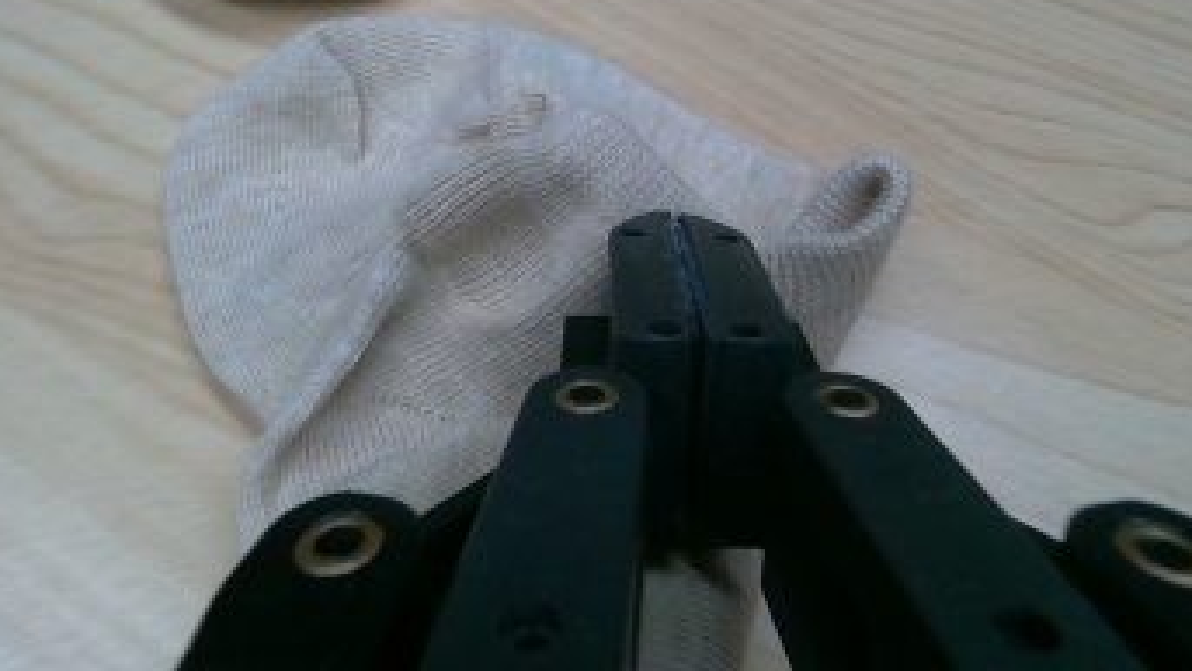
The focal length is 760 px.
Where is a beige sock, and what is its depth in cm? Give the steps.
Pixel: (415, 168)
Edges: (190, 316), (780, 157)
Size in the image = sqrt((780 - 190)**2 + (316 - 157)**2) = 611 px
True size ~ 9.0 cm
Distance = focal length * true size / size in the image = 760 * 9.0 / 611 = 11.2 cm
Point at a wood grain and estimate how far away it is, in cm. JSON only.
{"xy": [1037, 12], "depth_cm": 16.0}
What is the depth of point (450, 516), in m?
0.06
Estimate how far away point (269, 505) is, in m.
0.09
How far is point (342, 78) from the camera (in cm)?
11.6
